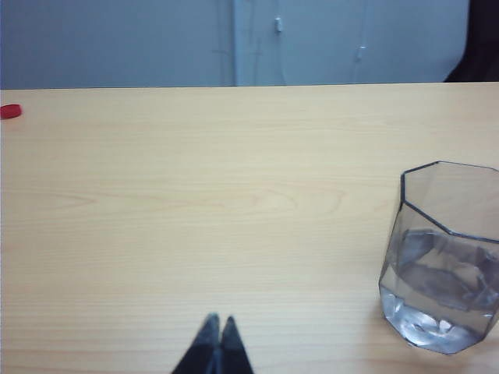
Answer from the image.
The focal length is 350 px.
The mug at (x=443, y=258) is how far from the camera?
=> 18.5 cm.
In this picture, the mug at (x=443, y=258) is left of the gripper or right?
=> Right.
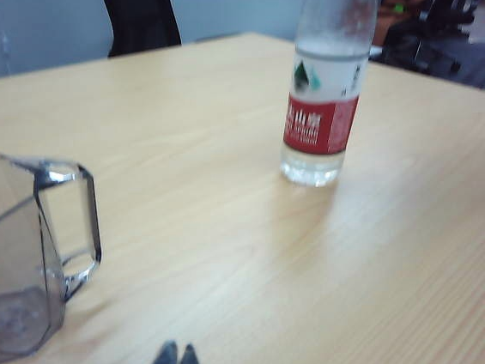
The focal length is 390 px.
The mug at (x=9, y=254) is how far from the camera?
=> 18.7 cm.
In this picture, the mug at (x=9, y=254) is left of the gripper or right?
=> Left.
